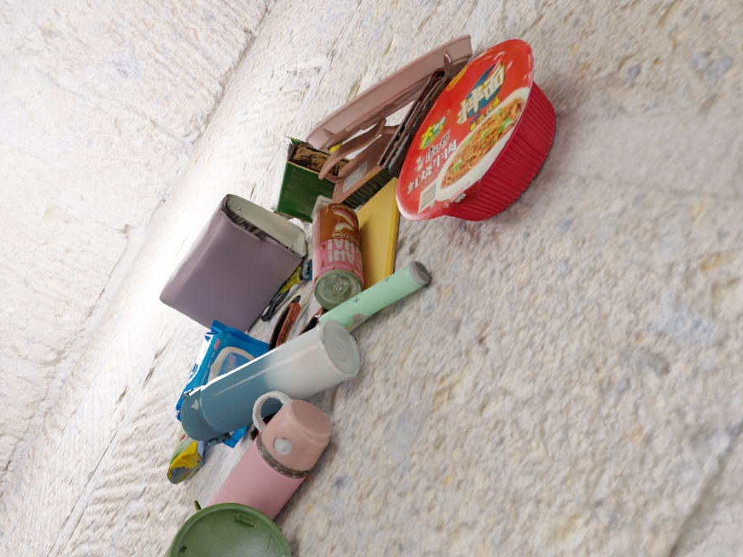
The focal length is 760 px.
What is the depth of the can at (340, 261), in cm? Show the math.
Edge pixels: (320, 197), (328, 310)
Actual span parallel to the image plane ≈ 13.2 cm
Apparent span = √((328 - 320)² + (310 - 197)²) = 113 px
Depth = focal length × actual span / apparent span = 760 × 13.2 / 113 = 88.8 cm
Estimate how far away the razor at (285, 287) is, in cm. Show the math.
Edge pixels: (260, 317), (312, 266)
Actual span parallel to the image plane ≈ 10.4 cm
Apparent span = √((312 - 260)² + (317 - 266)²) = 73 px
Depth = focal length × actual span / apparent span = 760 × 10.4 / 73 = 108.3 cm
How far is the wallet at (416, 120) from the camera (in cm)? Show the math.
Edge pixels: (442, 68), (387, 172)
Actual span parallel to the image plane ≈ 13.1 cm
Apparent span = √((442 - 387)² + (172 - 68)²) = 118 px
Depth = focal length × actual span / apparent span = 760 × 13.1 / 118 = 84.4 cm
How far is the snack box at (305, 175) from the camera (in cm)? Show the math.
Edge pixels: (307, 142), (289, 217)
Actual span parallel to the image plane ≈ 10.8 cm
Apparent span = √((307 - 289)² + (217 - 142)²) = 77 px
Depth = focal length × actual span / apparent span = 760 × 10.8 / 77 = 106.6 cm
